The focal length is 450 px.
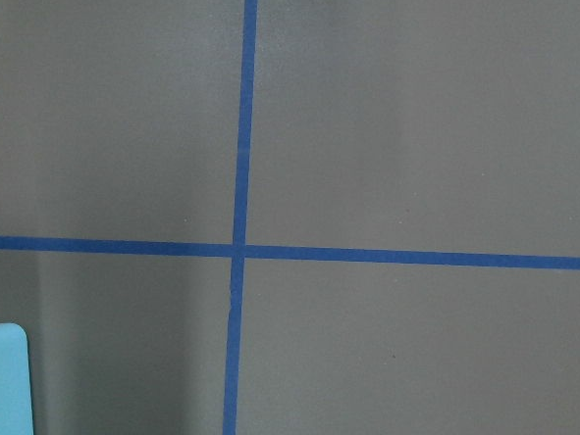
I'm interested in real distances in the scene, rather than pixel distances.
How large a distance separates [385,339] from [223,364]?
0.129 metres

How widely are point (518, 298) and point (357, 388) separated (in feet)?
0.495

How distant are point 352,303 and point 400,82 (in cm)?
18.3

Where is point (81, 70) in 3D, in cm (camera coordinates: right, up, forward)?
(-16.0, 11.4, 34.6)

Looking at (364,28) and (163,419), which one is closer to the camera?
(163,419)

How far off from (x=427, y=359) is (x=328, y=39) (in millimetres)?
269

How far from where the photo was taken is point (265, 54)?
360 millimetres

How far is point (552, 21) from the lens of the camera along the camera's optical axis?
1.247 feet

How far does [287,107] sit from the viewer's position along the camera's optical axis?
1.183ft

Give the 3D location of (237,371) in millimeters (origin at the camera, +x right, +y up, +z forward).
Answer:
(-41, -119, 350)

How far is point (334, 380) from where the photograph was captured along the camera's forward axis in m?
0.356

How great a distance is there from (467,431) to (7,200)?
401mm

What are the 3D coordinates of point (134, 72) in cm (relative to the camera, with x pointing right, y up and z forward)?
(-12.1, 11.4, 35.0)

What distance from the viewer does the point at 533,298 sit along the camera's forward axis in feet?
1.224

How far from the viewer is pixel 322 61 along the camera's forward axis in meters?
0.364

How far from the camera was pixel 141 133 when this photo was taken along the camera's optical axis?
0.349 meters

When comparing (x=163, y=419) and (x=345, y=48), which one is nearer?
(x=163, y=419)

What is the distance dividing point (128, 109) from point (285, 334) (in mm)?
214

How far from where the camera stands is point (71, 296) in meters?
0.340

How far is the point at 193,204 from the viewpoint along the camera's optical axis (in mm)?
351
